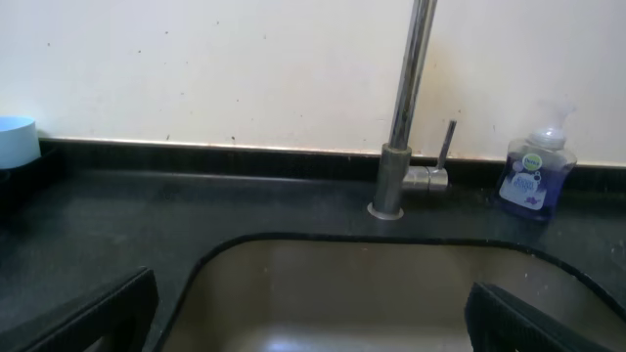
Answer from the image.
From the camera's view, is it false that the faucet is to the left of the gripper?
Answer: Yes
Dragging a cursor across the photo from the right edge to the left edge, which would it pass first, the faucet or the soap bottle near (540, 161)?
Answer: The soap bottle
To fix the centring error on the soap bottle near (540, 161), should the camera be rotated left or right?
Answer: Right
